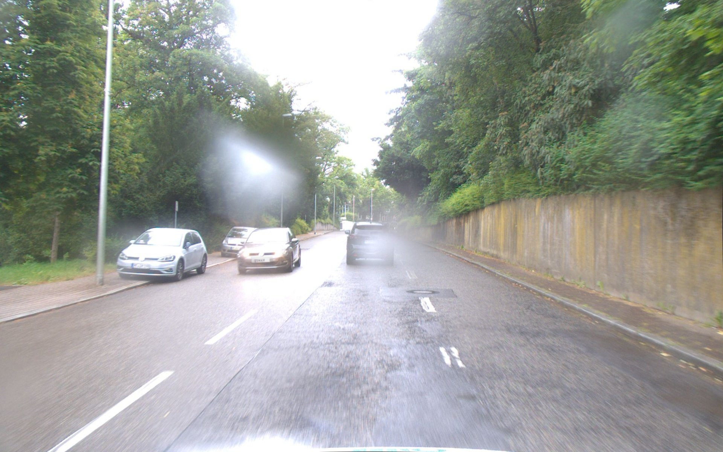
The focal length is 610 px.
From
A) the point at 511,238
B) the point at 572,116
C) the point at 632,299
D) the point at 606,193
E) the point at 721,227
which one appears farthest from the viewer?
the point at 511,238

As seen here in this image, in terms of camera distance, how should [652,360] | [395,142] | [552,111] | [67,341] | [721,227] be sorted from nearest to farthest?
[652,360] → [67,341] → [721,227] → [552,111] → [395,142]

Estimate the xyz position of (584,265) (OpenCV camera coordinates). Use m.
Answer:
(5.45, 1.04, 15.29)

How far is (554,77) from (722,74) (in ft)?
24.9

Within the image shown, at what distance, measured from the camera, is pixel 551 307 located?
12.0m

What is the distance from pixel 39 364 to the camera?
6.81m

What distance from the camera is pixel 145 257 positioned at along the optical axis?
17332 millimetres

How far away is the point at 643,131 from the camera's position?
10.9 m

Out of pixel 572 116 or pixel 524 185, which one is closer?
pixel 572 116

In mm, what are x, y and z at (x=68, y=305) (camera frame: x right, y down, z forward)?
(-6174, 1640, 12572)

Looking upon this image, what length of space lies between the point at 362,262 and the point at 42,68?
12347mm

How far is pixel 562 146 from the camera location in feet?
50.3

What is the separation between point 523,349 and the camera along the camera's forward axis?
25.0 feet

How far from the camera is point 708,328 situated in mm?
8717

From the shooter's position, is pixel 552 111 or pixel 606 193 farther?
pixel 552 111

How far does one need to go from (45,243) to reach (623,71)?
40383 mm

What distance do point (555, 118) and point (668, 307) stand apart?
7058 millimetres

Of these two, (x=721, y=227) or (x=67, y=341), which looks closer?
(x=67, y=341)

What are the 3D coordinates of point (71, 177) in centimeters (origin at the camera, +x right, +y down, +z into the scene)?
(-976, -139, 2005)

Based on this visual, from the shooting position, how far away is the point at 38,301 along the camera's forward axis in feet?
41.8

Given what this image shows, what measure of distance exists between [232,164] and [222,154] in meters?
1.15

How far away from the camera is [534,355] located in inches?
286

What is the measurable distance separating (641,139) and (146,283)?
13134 millimetres
